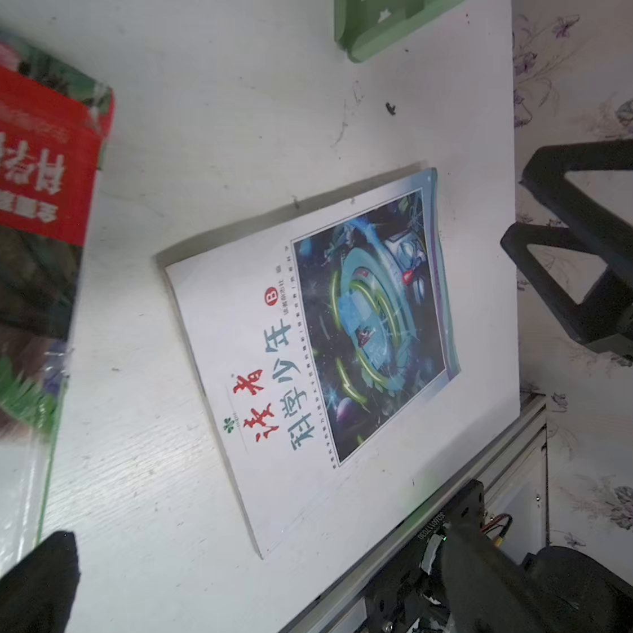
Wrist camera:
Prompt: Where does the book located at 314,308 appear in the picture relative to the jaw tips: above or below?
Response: Above.

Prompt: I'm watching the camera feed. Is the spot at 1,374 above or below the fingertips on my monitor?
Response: Above.

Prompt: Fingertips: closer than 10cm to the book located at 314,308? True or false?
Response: False.

